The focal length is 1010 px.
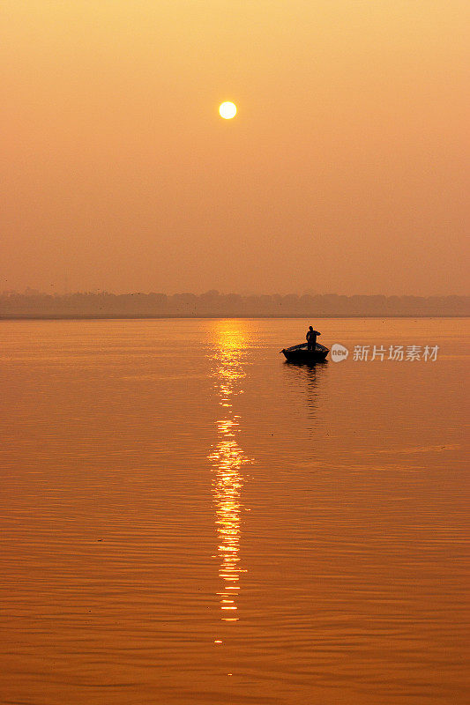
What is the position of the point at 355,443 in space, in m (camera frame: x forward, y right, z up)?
(31.38, 3.74, -2.82)

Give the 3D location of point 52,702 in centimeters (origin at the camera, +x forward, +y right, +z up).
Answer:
(973, -175, -336)

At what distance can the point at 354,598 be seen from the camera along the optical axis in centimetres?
1341

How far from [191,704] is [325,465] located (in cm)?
1692

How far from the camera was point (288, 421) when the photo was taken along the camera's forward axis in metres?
38.5

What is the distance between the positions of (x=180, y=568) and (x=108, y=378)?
52868 millimetres

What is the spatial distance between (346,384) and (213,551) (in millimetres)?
44764

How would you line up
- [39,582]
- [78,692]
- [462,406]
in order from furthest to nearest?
[462,406]
[39,582]
[78,692]

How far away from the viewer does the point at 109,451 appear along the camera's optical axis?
96.3 ft

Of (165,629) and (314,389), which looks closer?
(165,629)

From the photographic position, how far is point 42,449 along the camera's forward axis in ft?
97.9

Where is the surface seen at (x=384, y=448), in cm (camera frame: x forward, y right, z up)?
(3014, 445, -287)

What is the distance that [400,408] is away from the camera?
146 ft

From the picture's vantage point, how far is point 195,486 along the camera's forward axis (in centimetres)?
2280

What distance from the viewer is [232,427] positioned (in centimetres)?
3666

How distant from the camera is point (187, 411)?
141 ft

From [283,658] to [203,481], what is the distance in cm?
1288

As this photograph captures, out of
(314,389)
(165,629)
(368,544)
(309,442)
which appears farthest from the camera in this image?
(314,389)

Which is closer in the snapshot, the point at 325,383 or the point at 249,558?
the point at 249,558

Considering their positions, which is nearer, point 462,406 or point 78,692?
point 78,692

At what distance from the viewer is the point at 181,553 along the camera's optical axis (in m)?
16.0

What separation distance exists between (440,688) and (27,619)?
5.13 m

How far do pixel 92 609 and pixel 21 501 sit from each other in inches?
333
